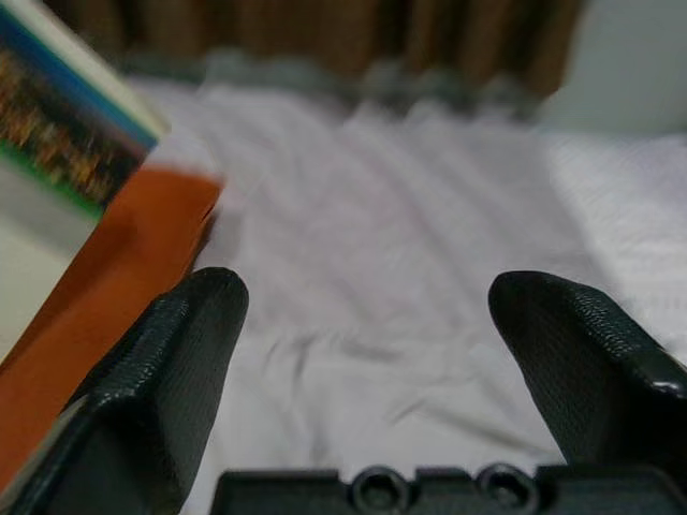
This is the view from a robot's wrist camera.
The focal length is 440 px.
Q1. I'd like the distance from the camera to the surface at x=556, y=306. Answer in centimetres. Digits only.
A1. 7.9

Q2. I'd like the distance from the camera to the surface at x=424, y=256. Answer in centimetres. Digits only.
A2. 58.1

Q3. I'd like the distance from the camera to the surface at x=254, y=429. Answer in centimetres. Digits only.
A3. 33.4

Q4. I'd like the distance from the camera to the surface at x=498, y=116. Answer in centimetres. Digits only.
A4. 93.4

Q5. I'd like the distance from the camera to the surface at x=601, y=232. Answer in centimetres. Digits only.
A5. 67.1

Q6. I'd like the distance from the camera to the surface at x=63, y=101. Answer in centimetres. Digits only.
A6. 32.3

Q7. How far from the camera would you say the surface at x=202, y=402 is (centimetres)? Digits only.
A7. 7.6

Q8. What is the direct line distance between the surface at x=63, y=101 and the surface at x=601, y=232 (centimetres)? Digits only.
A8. 70.6

